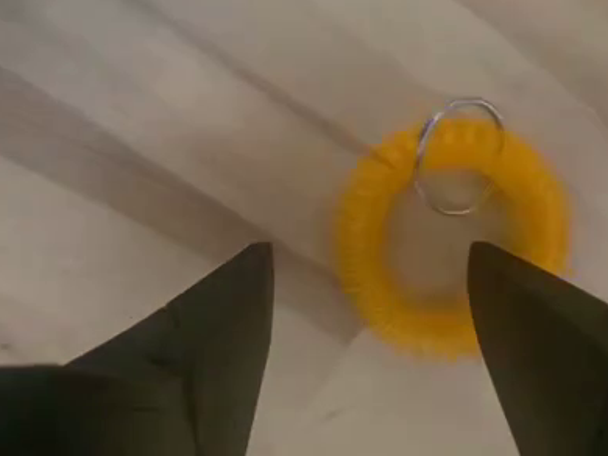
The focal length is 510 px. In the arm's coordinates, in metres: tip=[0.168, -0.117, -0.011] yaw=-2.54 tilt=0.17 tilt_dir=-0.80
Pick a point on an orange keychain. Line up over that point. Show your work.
Orange keychain: at (451, 238)
Spot straight below the gripper: (374, 252)
Error right in the picture ≈ 0.018 m
Error up in the picture ≈ 0.002 m
Picture right, in the arm's axes = (cos(yaw), sin(yaw)) = (cos(-2.54), sin(-2.54)) = (-0.824, -0.566)
Picture up, in the arm's axes = (-sin(yaw), cos(yaw)) = (0.566, -0.824)
Move = error right · picture right + error up · picture up = 0.018 · (-0.824, -0.566) + 0.002 · (0.566, -0.824) = (-0.014, -0.012) m
Goal = tip + move = (0.168, -0.117) + (-0.014, -0.012) = (0.154, -0.129) m
Distance to move = √((-0.014)² + (-0.012)²) = 0.018 m
Already lined up (within 0.02 m)? 0.018 < 0.02, so yes
